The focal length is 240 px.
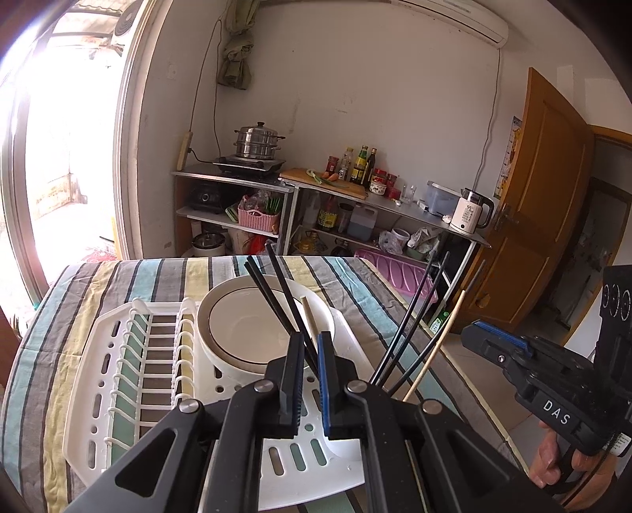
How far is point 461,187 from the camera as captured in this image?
53.87 inches

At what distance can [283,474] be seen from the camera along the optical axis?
0.178 m

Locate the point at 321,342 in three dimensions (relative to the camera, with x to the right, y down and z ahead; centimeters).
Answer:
(0.4, 3.1, 11.1)

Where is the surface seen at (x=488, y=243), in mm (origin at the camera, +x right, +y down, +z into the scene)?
(1006, -190, 1118)

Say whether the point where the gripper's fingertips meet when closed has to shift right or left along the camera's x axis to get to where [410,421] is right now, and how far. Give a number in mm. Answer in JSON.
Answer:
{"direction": "right", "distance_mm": 32}

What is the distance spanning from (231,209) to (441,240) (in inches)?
53.26

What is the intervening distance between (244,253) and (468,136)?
175.2cm

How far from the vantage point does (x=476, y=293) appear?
135.5 cm

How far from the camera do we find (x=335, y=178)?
4.179ft

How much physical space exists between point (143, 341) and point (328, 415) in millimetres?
309

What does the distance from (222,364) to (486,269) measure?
158.1cm

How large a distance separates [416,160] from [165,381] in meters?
1.653

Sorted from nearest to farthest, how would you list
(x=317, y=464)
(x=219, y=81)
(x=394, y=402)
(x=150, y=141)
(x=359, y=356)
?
(x=394, y=402), (x=317, y=464), (x=359, y=356), (x=150, y=141), (x=219, y=81)

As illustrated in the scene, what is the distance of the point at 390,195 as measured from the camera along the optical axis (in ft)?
4.511

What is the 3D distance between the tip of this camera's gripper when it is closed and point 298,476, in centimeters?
16.9

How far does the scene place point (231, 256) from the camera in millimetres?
486

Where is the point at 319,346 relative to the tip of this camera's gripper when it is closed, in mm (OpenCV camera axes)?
(3, -3, -22)

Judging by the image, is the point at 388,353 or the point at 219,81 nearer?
the point at 388,353

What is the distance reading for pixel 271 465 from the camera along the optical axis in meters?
0.185

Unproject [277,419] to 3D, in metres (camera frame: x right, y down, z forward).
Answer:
(-0.012, 0.047, 0.069)

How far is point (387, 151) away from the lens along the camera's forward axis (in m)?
1.360

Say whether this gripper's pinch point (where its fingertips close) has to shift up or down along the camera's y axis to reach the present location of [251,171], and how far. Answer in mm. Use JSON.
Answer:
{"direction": "up", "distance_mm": 572}

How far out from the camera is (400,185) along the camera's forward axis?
144.4cm

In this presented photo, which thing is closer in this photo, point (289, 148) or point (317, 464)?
point (317, 464)

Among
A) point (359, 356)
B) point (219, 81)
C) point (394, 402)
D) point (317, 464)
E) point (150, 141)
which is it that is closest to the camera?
point (394, 402)

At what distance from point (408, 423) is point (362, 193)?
1222mm

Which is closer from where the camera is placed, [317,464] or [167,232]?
[317,464]
